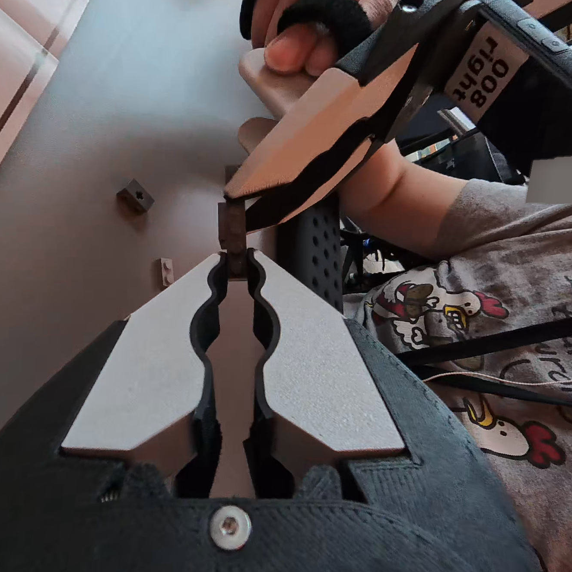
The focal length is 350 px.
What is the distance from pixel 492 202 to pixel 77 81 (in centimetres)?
43.8

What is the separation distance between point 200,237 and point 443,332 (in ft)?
0.901

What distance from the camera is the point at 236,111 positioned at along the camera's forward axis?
0.295 metres

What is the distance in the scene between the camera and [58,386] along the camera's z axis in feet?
0.232

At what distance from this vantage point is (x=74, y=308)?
0.139m

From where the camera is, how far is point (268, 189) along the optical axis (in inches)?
5.57

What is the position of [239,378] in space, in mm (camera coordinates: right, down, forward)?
(-32, 60, 224)

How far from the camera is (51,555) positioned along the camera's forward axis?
1.71 inches

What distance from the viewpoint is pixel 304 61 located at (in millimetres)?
153

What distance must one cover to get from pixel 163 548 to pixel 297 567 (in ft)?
0.060

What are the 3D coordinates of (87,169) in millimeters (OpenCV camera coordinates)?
(-98, -57, 158)

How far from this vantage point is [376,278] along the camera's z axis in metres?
2.301

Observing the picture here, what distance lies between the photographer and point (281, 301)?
0.340ft

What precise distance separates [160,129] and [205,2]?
0.544 ft

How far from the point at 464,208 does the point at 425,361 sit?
7.93 inches

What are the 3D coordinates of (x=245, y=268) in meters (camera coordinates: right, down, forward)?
(-0.018, -0.007, 0.140)

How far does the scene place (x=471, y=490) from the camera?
63 millimetres

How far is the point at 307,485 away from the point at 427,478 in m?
0.021
